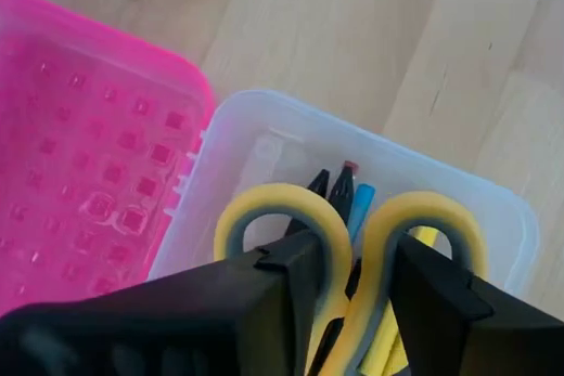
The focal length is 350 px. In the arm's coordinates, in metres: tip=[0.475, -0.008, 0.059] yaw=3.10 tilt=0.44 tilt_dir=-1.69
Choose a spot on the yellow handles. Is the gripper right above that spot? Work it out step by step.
Yellow handles: at (364, 279)
Where the gripper would land: (340, 245)
Gap right in the picture ≈ 0.006 m
Gap up in the picture ≈ -0.009 m
Picture right, in the arm's axes = (cos(yaw), sin(yaw)) = (cos(3.10), sin(3.10)) = (-0.999, 0.042)
Picture up, in the arm's axes = (-sin(yaw), cos(yaw)) = (-0.042, -0.999)
Move = gap right × picture right + gap up × picture up = 0.006 × (-0.999, 0.042) + (-0.009) × (-0.042, -0.999) = (-0.006, 0.009) m
Goal = tip + move = (0.475, -0.008) + (-0.006, 0.009) = (0.469, 0.001) m
Length of the move = √((-0.006)² + 0.009²) = 0.011 m
Lined up (within 0.02 m)? 0.011 < 0.02, so yes
